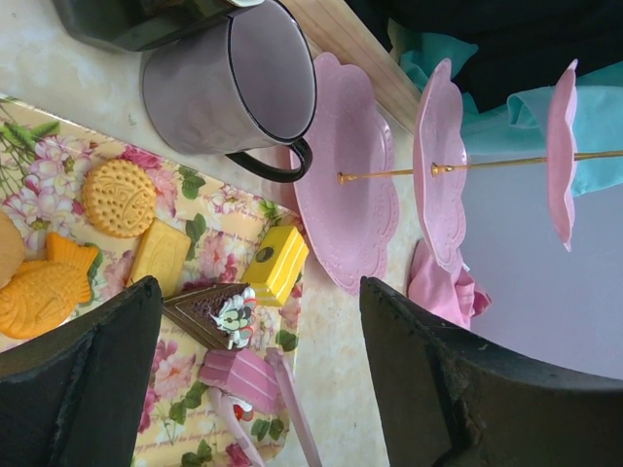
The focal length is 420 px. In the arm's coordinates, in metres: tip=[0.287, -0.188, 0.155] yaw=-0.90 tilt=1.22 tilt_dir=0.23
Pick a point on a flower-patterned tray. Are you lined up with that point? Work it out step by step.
Flower-patterned tray: pixel (8, 158)
Spot straight below the gripper: (86, 289)
Gap right in the image ≈ -0.040 m
Gap up in the image ≈ 0.067 m
Image right, in the arm's axes = (cos(yaw), sin(yaw)) = (cos(-0.90), sin(-0.90)) = (0.622, -0.783)
Image up, in the arm's axes = (-sin(yaw), cos(yaw)) = (0.783, 0.622)
Move = gap right × image right + gap up × image up = -0.040 × (0.622, -0.783) + 0.067 × (0.783, 0.622) = (0.028, 0.073) m
New position = tip + move = (0.287, -0.188) + (0.028, 0.073) = (0.315, -0.115) m
Distance to move = √(0.028² + 0.073²) = 0.078 m
Lined up (within 0.02 m)? 0.078 ≥ 0.02, so no
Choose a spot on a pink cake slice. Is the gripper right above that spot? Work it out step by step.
Pink cake slice: pixel (234, 372)
Spot straight below the gripper: (86, 289)
Gap right in the image ≈ 0.108 m
Gap up in the image ≈ -0.057 m
Image right, in the arm's axes = (cos(yaw), sin(yaw)) = (cos(-0.90), sin(-0.90)) = (0.622, -0.783)
Image up, in the arm's axes = (-sin(yaw), cos(yaw)) = (0.783, 0.622)
Move = gap right × image right + gap up × image up = 0.108 × (0.622, -0.783) + (-0.057) × (0.783, 0.622) = (0.023, -0.120) m
New position = tip + move = (0.287, -0.188) + (0.023, -0.120) = (0.310, -0.308) m
Distance to move = √(0.023² + (-0.120)²) = 0.122 m
Lined up (within 0.02 m)? 0.122 ≥ 0.02, so no
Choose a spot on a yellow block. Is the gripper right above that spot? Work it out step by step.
Yellow block: pixel (272, 274)
Spot straight below the gripper: (86, 289)
Gap right in the image ≈ 0.148 m
Gap up in the image ≈ 0.013 m
Image right, in the arm's axes = (cos(yaw), sin(yaw)) = (cos(-0.90), sin(-0.90)) = (0.622, -0.783)
Image up, in the arm's axes = (-sin(yaw), cos(yaw)) = (0.783, 0.622)
Move = gap right × image right + gap up × image up = 0.148 × (0.622, -0.783) + 0.013 × (0.783, 0.622) = (0.102, -0.108) m
New position = tip + move = (0.287, -0.188) + (0.102, -0.108) = (0.389, -0.296) m
Distance to move = √(0.102² + (-0.108)²) = 0.149 m
Lined up (within 0.02 m)? 0.149 ≥ 0.02, so no
